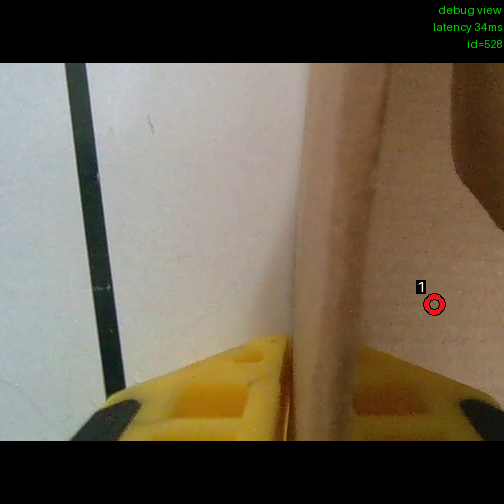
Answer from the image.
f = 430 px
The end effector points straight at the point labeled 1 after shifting 3.2 cm to the right and 0.5 cm up.
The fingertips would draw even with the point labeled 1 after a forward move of 1.1 cm.
